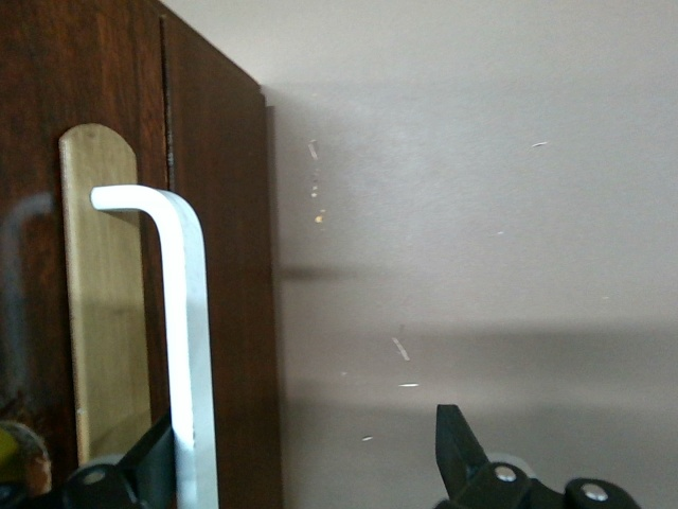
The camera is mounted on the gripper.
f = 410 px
- gap fingertips the white handle at pixel [182, 246]: 8.7 cm
